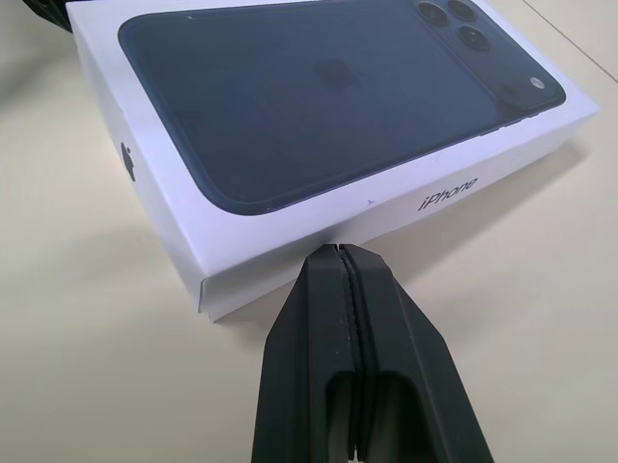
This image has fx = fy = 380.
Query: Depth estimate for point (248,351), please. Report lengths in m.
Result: 0.110 m
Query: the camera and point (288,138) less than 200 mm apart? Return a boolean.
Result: True
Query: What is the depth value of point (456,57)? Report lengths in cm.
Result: 14.1 cm
